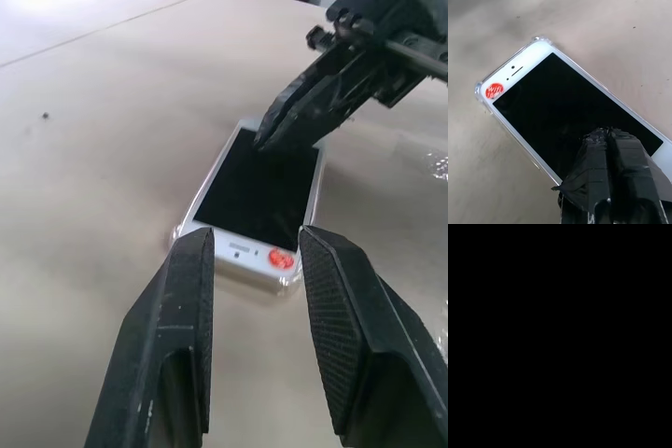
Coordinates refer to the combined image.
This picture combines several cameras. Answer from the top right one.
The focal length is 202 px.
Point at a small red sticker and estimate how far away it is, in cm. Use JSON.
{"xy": [494, 90], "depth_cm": 12.1}
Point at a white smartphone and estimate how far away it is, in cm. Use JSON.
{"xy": [577, 124], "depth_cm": 11.2}
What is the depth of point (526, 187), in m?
0.104
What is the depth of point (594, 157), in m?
0.066
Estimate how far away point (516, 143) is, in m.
0.113
